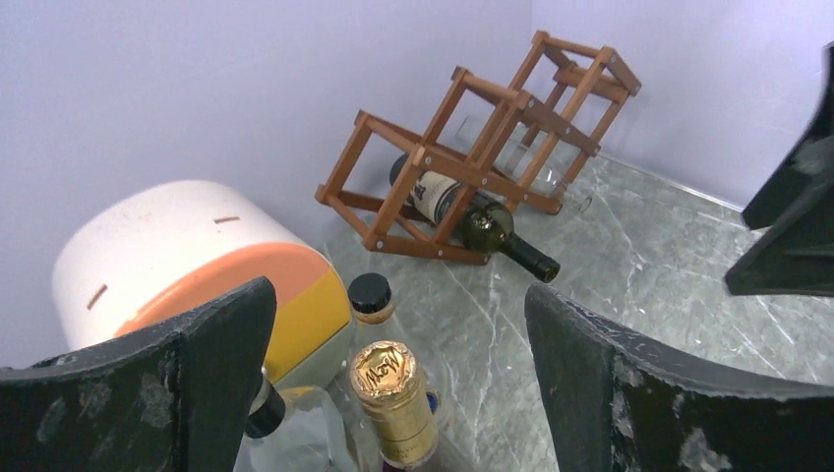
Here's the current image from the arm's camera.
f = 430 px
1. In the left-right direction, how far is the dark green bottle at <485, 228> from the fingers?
right 92 mm
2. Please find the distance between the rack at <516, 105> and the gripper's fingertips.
402 mm
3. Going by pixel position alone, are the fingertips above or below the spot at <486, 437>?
above
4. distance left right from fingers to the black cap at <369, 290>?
left 26 mm
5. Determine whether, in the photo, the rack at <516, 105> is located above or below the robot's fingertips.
above
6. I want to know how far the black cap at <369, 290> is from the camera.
284 mm
